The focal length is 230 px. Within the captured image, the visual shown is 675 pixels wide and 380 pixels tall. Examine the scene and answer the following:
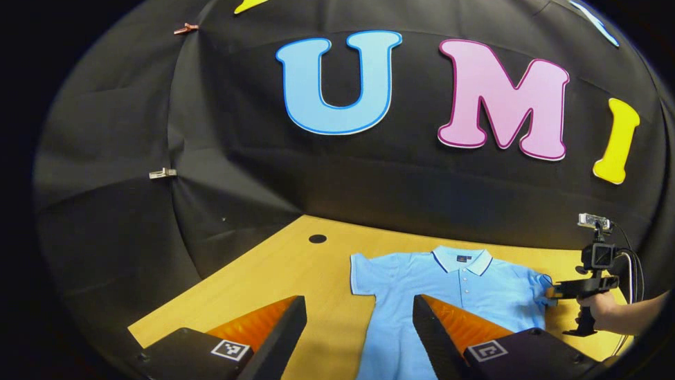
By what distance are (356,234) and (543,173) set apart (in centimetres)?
57.0

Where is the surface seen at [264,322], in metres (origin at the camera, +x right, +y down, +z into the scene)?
(-0.045, 0.085, 0.100)

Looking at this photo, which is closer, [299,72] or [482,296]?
[482,296]

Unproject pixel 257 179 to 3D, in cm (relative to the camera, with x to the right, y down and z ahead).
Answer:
(-26.6, -4.0, 69.7)

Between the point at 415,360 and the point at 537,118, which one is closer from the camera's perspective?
the point at 415,360

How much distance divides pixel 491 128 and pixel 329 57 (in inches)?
17.01

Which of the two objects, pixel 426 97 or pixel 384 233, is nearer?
pixel 426 97

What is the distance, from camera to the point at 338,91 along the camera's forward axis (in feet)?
1.581

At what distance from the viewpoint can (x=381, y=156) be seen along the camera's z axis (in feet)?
1.749

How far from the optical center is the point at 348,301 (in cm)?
36.8

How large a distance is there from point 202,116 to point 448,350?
0.824m

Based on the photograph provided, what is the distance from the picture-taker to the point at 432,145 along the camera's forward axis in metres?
0.473

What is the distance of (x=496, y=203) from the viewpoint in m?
0.467

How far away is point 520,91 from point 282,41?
624 millimetres

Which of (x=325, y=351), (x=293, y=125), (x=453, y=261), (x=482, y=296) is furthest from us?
(x=293, y=125)

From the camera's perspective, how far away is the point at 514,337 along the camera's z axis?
0.051 metres

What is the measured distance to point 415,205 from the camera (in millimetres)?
565

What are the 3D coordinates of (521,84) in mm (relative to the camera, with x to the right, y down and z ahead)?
(416, -291, 315)

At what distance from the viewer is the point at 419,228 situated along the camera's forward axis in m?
0.593

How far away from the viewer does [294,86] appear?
50.4 cm

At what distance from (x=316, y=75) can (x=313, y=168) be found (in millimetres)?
289

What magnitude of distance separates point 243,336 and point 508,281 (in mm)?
538

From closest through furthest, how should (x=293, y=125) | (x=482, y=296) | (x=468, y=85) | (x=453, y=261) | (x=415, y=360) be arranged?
1. (x=415, y=360)
2. (x=482, y=296)
3. (x=468, y=85)
4. (x=453, y=261)
5. (x=293, y=125)
